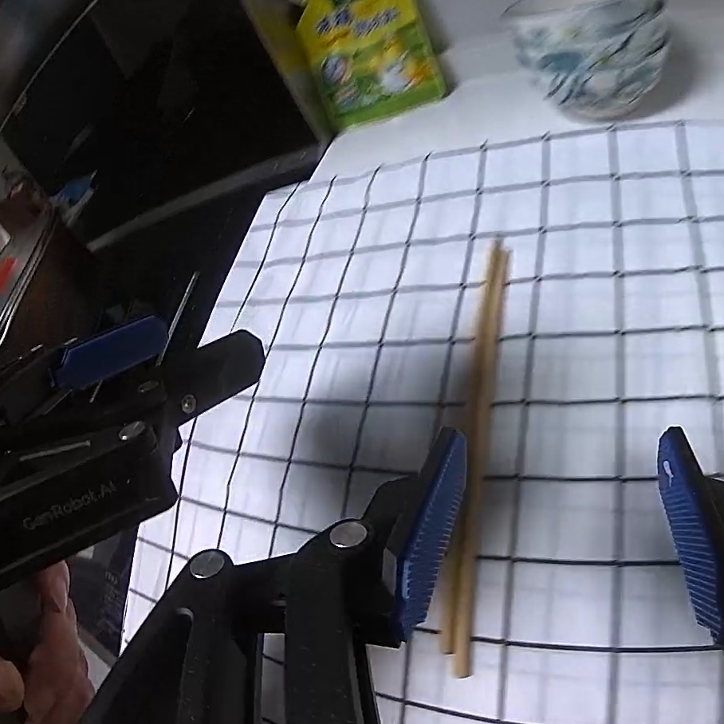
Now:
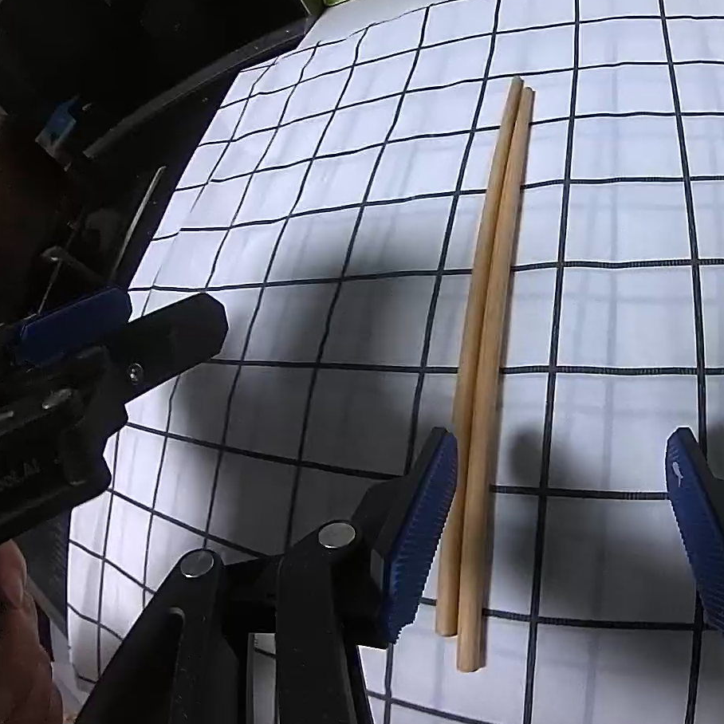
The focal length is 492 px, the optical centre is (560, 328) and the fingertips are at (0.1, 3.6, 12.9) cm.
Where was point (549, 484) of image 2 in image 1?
[516, 553]
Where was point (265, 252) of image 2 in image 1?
[302, 375]
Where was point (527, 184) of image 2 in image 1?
[503, 337]
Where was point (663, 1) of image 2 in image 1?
[615, 161]
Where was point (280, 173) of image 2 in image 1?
[309, 305]
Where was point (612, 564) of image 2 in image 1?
[560, 608]
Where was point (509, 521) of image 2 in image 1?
[488, 578]
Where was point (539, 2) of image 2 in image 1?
[516, 161]
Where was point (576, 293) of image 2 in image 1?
[537, 424]
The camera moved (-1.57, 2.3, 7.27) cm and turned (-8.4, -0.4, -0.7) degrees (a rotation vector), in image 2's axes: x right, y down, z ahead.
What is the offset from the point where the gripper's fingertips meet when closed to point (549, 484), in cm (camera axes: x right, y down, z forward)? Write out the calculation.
Match in image 1: (516, 553)
Lens distortion: too large to triangulate
Depth by eye ≈ 14.2 cm
Right of the camera = (x − centre x) × depth / focal length = (549 − 560) × 14.2 / 492 = -0.3 cm
Down from the camera = (y − centre y) × depth / focal length = (484 − 328) × 14.2 / 492 = 4.5 cm
Offset = (right, down, depth) − fingertips = (-0.3, 4.5, 14.2) − (0.1, 3.6, 12.9) = (-0.4, 0.9, 1.3) cm
Between the fingers? maybe
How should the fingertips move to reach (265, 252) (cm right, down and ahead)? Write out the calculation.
Match in image 1: (302, 375)
Lens distortion: too large to triangulate
Depth by eye ≈ 20.8 cm
Right of the camera ≈ -14.6 cm
Down from the camera ≈ -3.8 cm
Offset = (right, down, depth) − fingertips = (-14.6, -3.8, 20.8) − (0.1, 3.6, 12.9) = (-14.7, -7.4, 7.9) cm
Between the fingers? no
